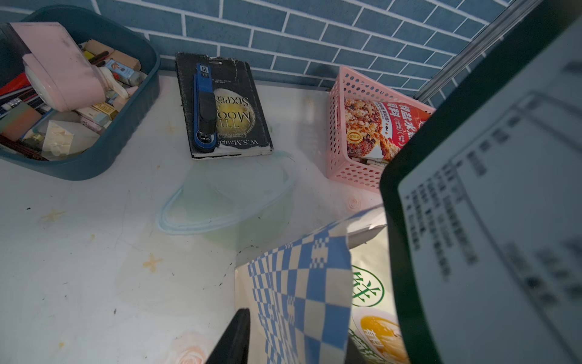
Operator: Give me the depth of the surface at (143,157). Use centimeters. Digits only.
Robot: 32.6
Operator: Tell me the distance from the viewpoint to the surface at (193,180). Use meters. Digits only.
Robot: 0.340
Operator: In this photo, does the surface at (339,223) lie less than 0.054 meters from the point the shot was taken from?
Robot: no
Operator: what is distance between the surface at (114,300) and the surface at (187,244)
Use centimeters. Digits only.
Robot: 10.0
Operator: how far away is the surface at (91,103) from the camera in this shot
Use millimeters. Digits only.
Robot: 287
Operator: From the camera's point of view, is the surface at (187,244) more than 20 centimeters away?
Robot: yes
